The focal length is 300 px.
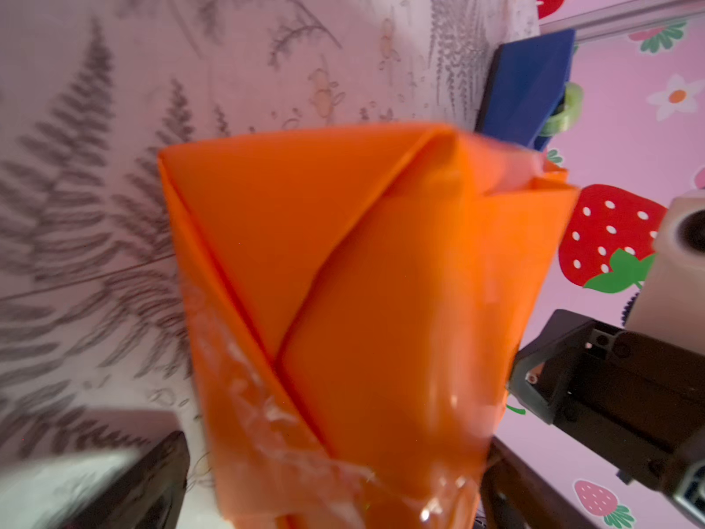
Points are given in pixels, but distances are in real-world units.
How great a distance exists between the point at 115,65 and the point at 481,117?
0.33 metres

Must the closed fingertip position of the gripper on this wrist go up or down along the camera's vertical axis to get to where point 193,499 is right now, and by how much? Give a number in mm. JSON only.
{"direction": "down", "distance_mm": 24}

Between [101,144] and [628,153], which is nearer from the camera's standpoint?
[101,144]

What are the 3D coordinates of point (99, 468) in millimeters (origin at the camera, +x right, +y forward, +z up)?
(-69, 74, -52)

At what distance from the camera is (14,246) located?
0.06 meters

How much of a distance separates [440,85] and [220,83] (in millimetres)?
187

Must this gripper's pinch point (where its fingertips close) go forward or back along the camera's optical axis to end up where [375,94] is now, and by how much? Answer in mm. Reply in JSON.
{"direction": "forward", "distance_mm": 68}

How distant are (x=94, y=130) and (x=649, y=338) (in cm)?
25.2

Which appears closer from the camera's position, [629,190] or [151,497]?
[151,497]

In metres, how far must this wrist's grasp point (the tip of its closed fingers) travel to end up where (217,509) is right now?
0.06

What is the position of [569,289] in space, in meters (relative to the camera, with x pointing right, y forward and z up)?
(0.430, 0.619, -0.048)

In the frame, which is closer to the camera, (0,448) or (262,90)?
(0,448)

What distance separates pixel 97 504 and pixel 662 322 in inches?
10.20

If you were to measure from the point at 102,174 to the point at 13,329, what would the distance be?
3.7 centimetres

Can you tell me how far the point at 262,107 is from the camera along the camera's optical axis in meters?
0.10

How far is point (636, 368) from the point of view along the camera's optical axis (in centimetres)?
17.1

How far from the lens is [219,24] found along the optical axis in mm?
86

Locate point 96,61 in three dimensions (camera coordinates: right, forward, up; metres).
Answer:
(-0.058, 0.064, 0.043)

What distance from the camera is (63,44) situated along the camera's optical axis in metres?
0.06

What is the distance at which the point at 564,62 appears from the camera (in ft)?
0.97

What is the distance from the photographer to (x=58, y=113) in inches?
2.37

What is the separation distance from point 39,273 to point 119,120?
3.7 cm

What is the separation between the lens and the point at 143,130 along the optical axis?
0.241 ft

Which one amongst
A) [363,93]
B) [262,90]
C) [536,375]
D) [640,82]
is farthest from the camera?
[640,82]

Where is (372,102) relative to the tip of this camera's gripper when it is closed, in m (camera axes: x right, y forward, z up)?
(0.017, 0.066, 0.133)

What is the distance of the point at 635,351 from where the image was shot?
173 mm

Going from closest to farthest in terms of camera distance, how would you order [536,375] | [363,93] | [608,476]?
1. [363,93]
2. [536,375]
3. [608,476]
